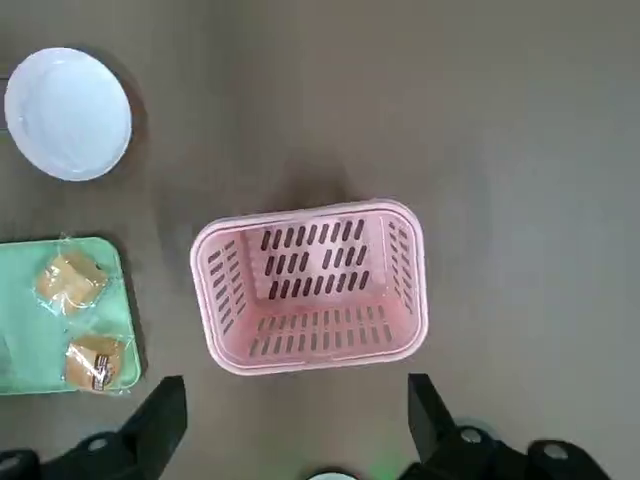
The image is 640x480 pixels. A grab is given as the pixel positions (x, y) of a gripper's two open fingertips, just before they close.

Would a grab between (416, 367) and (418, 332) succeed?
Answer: No

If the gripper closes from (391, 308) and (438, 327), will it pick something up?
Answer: Yes

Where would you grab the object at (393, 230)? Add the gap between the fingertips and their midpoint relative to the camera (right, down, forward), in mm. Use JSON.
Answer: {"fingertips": [[300, 198], [304, 226]], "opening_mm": 34, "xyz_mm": [-22, -35, 471]}

